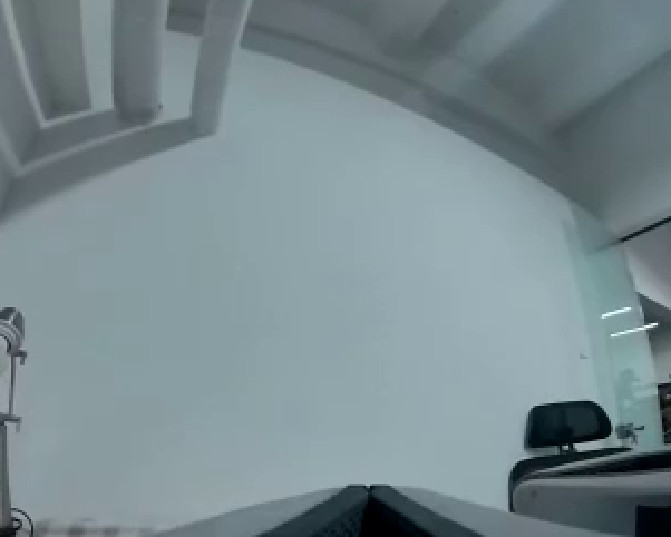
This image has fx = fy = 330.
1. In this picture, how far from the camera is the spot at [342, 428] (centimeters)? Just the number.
82.8
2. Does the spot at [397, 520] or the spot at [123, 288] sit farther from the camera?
spot at [123, 288]
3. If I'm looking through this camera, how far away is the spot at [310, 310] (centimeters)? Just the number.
93.6
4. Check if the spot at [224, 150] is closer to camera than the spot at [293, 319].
No
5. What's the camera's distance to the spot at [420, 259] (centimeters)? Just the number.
118.8
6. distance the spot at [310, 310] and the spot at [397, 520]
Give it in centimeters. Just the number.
86.8
